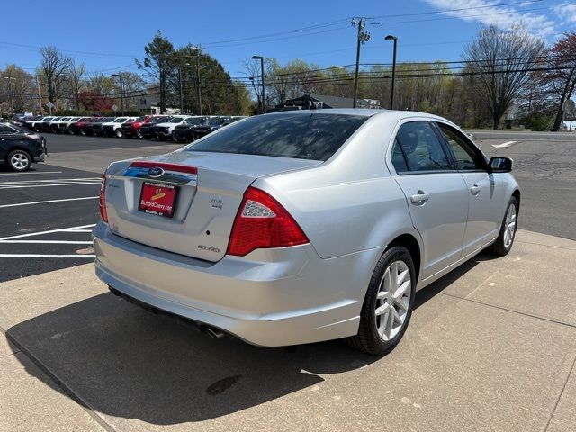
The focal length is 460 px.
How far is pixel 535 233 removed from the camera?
6.70 meters

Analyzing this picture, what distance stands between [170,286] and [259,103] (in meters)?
70.3

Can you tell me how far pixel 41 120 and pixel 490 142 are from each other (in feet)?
152

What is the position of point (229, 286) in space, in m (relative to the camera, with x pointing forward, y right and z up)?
(2.31, -0.30, -0.36)

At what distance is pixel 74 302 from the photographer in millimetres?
3822

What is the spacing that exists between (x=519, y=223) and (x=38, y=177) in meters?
12.3

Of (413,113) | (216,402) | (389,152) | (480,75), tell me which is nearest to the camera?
(216,402)

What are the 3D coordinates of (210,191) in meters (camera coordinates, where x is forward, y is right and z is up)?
(2.44, -0.42, 0.13)

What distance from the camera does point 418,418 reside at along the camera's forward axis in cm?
241

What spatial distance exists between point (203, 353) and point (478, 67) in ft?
234

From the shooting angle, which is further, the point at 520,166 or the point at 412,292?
the point at 520,166

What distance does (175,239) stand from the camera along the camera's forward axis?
256cm

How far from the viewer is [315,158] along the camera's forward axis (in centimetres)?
282

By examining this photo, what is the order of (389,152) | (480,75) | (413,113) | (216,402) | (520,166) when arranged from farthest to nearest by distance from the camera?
(480,75), (520,166), (413,113), (389,152), (216,402)

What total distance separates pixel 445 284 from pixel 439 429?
226cm

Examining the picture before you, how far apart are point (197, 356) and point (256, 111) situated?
66478 mm

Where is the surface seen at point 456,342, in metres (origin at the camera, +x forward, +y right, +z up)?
(3.24, 1.20, -0.90)

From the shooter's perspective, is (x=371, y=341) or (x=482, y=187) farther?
(x=482, y=187)

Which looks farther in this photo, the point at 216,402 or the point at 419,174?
the point at 419,174

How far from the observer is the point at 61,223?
22.2 ft

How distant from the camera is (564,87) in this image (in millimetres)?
61719

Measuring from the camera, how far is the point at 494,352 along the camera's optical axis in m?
3.11

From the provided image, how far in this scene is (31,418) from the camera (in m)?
2.37
